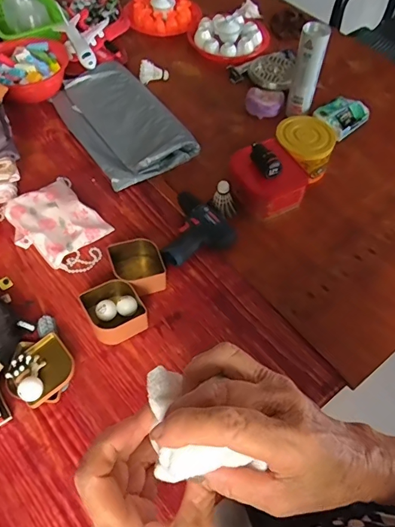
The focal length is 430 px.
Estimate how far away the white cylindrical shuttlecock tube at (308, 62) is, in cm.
106.6
